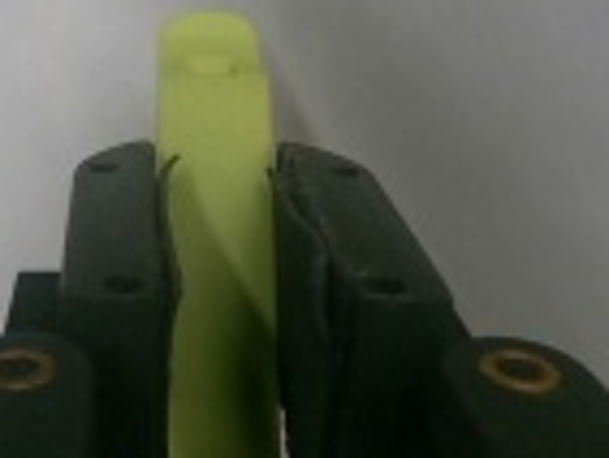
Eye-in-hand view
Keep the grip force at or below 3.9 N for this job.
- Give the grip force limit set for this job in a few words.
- 3.9 N at most
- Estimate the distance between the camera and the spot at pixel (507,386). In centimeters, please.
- The depth is 7.3 cm.
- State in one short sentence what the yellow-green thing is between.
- The yellow-green thing is between two dark jaws.
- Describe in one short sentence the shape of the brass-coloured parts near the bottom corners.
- They are round rings with a hole in the middle.
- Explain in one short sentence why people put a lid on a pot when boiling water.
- A lid traps heat so the water boils sooner.
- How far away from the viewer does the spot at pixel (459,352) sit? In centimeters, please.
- The depth is 7.7 cm.
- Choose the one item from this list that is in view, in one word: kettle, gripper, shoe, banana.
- Gripper
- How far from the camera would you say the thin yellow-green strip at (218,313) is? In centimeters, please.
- I'd say 9.4 cm.
